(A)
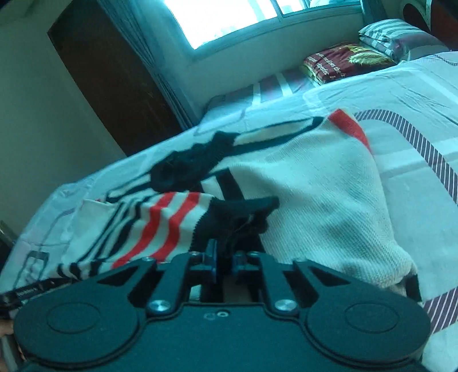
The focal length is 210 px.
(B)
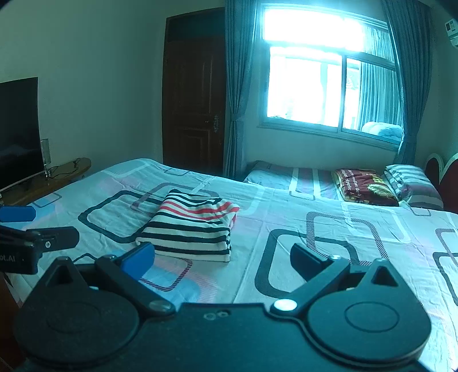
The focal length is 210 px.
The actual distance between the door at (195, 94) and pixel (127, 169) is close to 166.6 centimeters.
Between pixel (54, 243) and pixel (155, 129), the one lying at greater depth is pixel (155, 129).
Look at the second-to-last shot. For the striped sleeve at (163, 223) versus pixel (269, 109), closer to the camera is the striped sleeve at (163, 223).
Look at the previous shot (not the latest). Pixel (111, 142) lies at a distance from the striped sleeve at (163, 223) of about 238.3 centimeters.
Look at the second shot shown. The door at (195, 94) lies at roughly 222.7 centimeters from the camera.
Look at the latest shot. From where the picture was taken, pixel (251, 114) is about 211.1 centimeters away.
